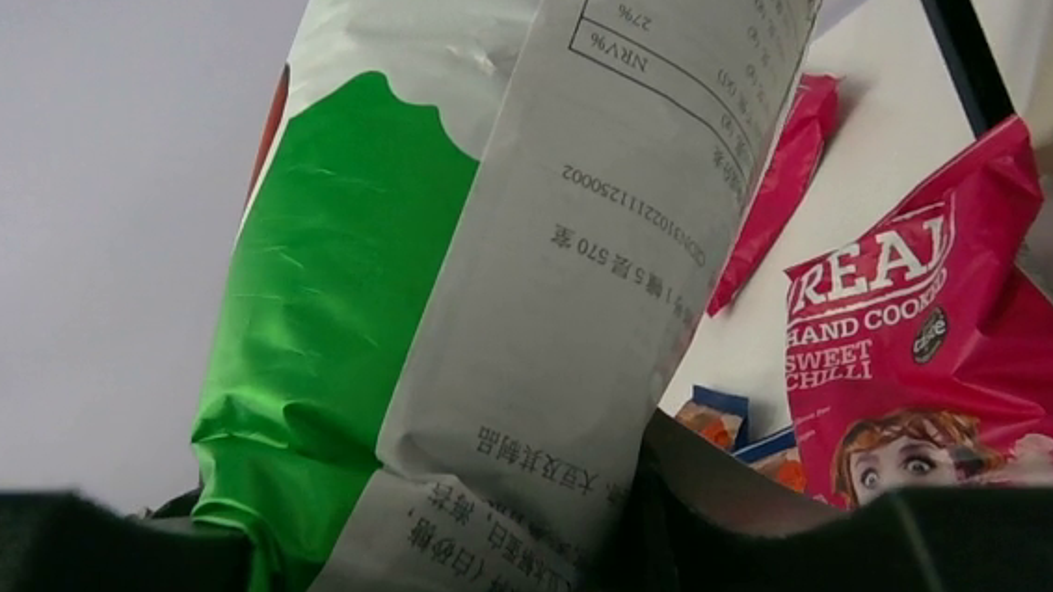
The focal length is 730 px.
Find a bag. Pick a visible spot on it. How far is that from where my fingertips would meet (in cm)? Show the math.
Where the fingertips would meet: at (495, 369), depth ≈ 14.9 cm
Bag: at (936, 373), depth ≈ 36.6 cm
Forward = object depth - fingertip depth = 36.6 - 14.9 = 21.7 cm
Right of the fingertips ≈ 22.1 cm
Down from the fingertips ≈ 3.1 cm
Total distance = √(forward² + right² + down²) = √(21.7² + 22.1² + 3.1²) = 31.1 cm
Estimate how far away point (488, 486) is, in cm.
8.1
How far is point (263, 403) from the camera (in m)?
0.079
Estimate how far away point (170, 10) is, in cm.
90.2
